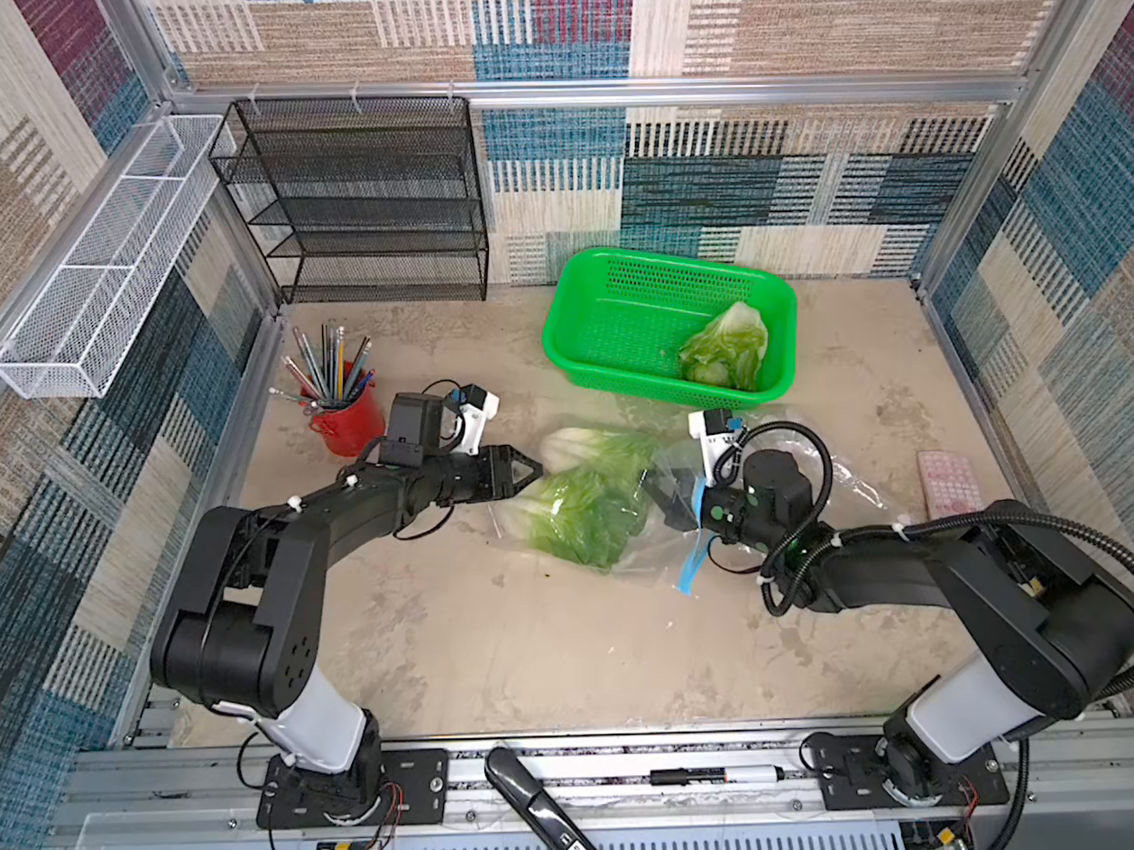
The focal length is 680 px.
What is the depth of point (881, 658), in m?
0.83
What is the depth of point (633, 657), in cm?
83.5
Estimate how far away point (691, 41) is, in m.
0.92
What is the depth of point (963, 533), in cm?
53.0
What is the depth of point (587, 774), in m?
0.77
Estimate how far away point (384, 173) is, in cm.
108.3
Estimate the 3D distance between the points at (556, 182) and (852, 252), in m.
0.55
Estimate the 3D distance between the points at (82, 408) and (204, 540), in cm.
43.2
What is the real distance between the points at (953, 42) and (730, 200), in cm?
36.9
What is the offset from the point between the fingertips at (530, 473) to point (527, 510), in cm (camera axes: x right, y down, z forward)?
0.0, 3.8, -5.4
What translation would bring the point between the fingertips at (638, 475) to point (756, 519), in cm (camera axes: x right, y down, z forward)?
11.3, 2.2, -14.5
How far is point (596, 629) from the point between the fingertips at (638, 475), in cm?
19.6
